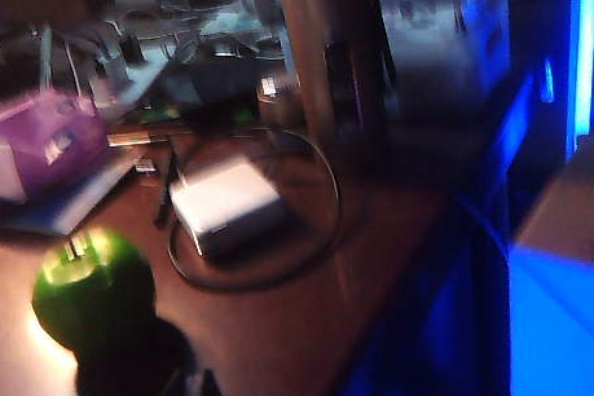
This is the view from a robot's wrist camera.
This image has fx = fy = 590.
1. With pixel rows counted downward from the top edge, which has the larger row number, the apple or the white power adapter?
the apple
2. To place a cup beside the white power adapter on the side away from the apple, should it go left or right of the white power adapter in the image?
right
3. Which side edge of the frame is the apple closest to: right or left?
left
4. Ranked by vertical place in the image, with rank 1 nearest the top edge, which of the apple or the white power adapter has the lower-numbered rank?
the white power adapter
